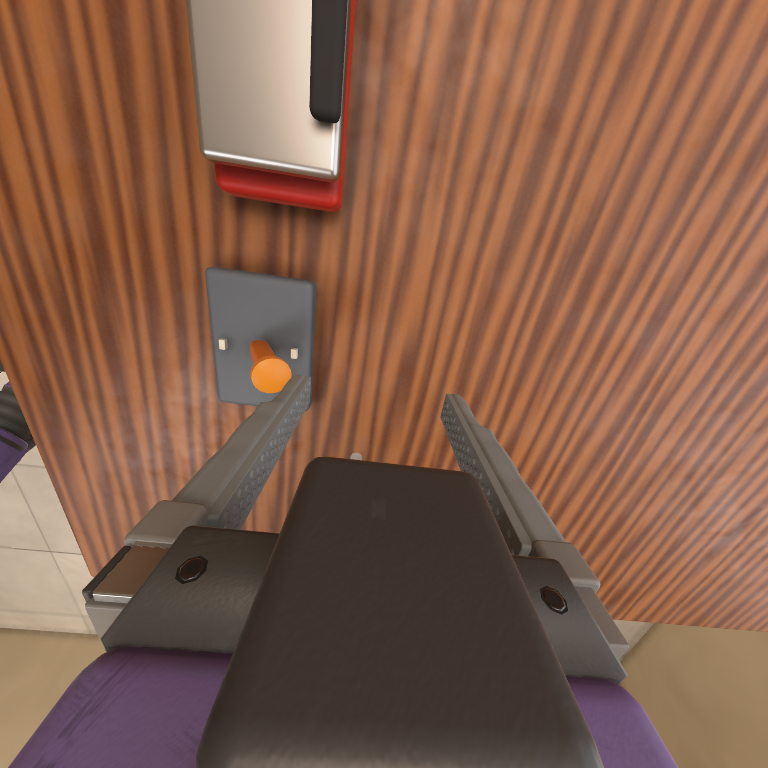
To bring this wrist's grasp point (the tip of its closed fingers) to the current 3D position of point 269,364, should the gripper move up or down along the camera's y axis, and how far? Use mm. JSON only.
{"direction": "up", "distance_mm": 23}

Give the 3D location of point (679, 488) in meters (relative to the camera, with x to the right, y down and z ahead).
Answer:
(0.408, 0.144, 0.381)

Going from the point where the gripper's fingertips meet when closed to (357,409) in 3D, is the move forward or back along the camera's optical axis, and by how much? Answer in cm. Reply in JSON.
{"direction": "forward", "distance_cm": 16.3}

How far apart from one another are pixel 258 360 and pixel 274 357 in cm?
1.2

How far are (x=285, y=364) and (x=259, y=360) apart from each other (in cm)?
1.9

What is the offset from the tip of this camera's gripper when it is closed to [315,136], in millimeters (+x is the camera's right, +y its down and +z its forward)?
(-44, -180, 23)

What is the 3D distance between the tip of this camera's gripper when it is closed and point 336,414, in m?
0.18

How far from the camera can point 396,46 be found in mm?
210

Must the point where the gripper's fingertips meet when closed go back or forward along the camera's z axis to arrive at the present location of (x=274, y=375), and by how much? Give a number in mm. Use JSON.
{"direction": "forward", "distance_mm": 48}

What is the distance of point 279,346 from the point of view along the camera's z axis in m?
0.28

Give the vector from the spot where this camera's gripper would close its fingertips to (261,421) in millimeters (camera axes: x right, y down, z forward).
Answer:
(-46, 7, -57)

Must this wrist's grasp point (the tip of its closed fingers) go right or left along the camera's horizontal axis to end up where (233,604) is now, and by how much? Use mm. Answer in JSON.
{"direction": "left", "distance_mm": 21}

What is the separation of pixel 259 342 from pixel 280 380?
0.07m

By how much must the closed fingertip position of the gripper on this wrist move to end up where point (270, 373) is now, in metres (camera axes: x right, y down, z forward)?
(-0.084, -0.016, 0.046)

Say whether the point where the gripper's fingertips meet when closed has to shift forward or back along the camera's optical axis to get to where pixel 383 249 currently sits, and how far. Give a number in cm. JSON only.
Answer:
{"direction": "forward", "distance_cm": 9.6}

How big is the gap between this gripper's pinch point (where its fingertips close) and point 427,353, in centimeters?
15.1

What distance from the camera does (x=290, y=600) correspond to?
0.03 metres

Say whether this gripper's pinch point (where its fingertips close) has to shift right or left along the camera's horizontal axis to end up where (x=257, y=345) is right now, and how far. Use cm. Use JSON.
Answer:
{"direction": "left", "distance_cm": 11.2}

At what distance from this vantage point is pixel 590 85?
0.719 ft

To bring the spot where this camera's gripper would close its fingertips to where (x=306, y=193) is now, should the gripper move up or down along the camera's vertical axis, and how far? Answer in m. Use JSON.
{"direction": "up", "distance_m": 0.161}
